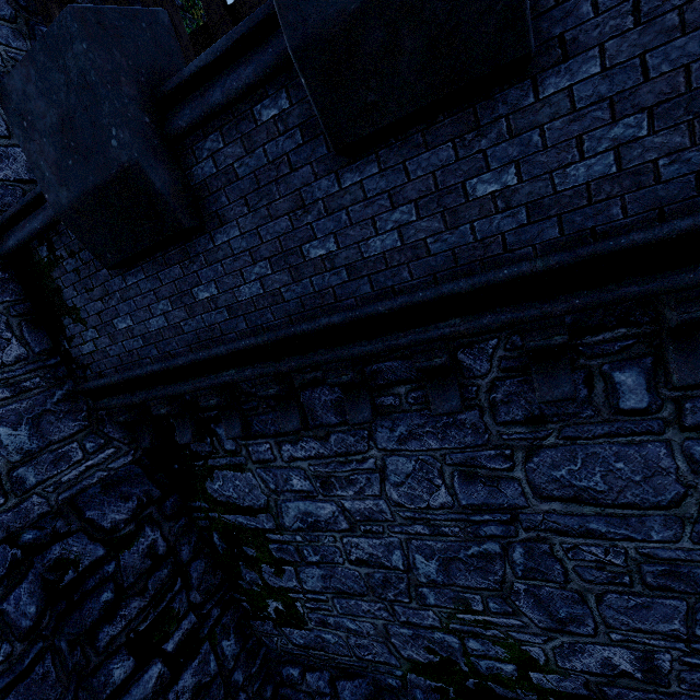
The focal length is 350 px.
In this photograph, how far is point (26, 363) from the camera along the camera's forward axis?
195 inches

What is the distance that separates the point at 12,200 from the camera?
5133 millimetres

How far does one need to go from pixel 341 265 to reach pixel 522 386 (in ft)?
7.00

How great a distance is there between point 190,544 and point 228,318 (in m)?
4.67

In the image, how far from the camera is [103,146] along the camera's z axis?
10.1ft

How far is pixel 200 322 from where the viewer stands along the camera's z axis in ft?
13.3

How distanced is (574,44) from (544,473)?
3.59 m

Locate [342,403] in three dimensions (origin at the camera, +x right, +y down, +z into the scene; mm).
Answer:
(-88, 654, 4316)

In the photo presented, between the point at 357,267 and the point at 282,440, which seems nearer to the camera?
the point at 357,267

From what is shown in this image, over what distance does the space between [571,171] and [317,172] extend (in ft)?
6.27

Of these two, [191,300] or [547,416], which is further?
[191,300]

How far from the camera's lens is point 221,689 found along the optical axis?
5.91m

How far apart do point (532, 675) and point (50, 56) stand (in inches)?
340

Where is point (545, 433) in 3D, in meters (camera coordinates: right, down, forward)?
(1.98, 0.85, 3.54)

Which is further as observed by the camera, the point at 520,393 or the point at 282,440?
the point at 282,440

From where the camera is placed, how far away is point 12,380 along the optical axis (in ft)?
15.8

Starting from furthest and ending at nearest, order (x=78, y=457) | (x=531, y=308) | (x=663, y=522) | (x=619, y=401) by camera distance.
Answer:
(x=78, y=457) > (x=663, y=522) > (x=619, y=401) > (x=531, y=308)

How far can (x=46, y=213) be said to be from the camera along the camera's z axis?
4.30m

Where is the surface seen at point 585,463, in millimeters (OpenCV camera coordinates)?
(2356, 1131, 3498)

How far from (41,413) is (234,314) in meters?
3.61

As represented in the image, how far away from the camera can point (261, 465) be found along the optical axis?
17.1 feet

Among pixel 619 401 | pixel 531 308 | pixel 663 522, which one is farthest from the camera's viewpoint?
pixel 663 522

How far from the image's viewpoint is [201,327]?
13.3ft
